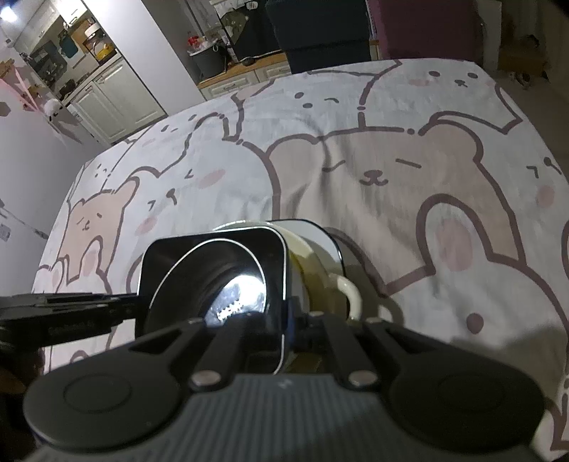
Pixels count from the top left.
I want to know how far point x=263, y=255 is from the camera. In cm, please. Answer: 17.5 cm
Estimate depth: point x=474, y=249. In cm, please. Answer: 23.3 cm
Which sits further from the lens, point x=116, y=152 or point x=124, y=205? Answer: point x=116, y=152
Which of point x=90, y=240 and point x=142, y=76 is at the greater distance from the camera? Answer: point x=142, y=76
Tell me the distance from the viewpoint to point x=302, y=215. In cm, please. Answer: 32.4 cm
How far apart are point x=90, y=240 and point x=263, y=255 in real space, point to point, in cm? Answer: 51.4 cm
